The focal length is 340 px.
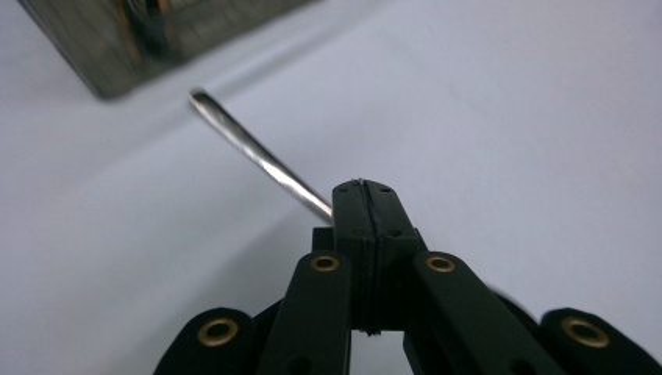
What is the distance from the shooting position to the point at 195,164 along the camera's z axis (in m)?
0.158

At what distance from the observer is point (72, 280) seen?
132 mm

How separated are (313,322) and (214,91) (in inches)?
6.02

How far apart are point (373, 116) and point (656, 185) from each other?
150 millimetres

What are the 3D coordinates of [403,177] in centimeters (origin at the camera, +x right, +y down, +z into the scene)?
(3.5, -0.5, 16.4)

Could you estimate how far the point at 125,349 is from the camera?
0.123 meters

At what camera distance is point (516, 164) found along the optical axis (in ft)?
0.565

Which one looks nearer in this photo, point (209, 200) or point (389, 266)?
point (389, 266)

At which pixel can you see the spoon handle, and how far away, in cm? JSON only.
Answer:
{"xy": [258, 157], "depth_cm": 16.2}

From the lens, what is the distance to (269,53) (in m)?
0.191

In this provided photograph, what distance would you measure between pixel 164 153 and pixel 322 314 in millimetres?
133

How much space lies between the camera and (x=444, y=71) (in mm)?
196

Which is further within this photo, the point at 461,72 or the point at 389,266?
the point at 461,72

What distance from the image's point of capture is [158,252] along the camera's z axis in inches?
5.49

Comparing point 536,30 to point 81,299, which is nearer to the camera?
point 81,299

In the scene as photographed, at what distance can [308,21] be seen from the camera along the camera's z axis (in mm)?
205

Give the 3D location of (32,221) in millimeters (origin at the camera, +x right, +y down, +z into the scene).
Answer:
(-125, 14, 141)

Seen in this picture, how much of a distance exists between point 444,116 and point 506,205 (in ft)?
0.184
